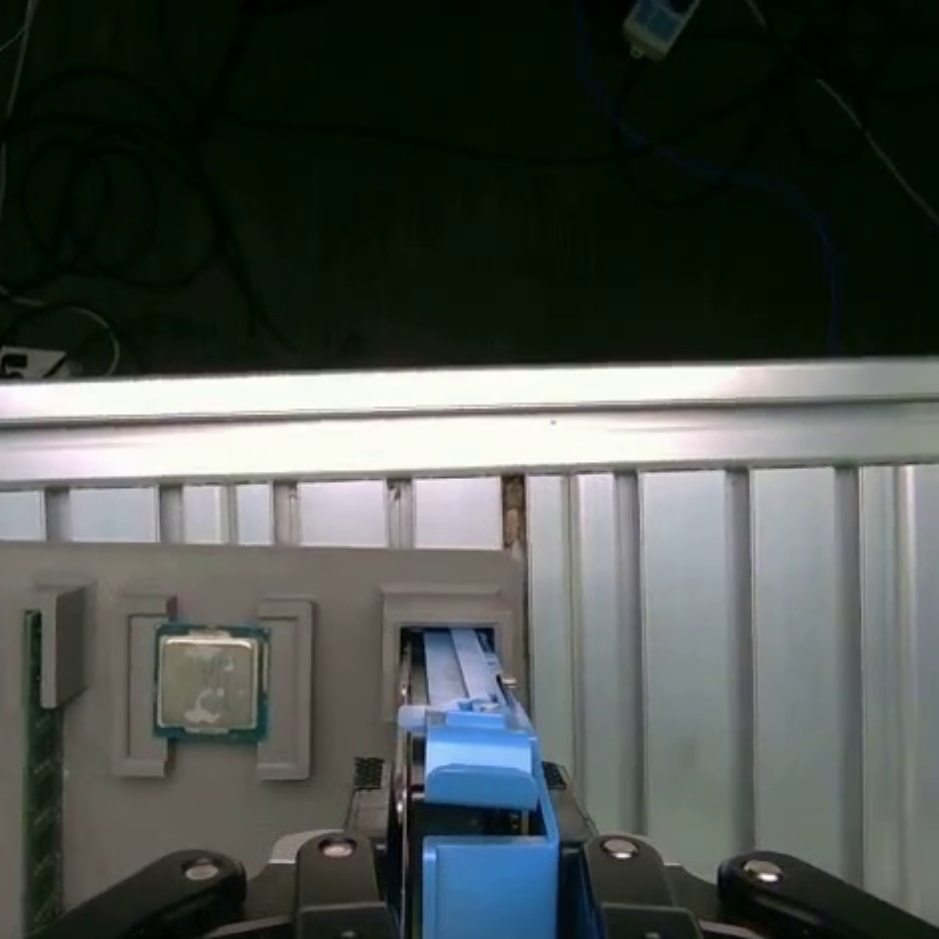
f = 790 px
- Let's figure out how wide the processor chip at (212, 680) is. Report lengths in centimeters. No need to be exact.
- 4 cm.
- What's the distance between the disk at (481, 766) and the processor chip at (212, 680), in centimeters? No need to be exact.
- 15 cm.
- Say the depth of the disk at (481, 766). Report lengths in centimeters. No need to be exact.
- 13 cm.
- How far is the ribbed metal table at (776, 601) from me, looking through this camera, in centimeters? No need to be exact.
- 28 cm.
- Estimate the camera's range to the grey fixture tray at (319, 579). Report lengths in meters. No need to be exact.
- 0.27 m.
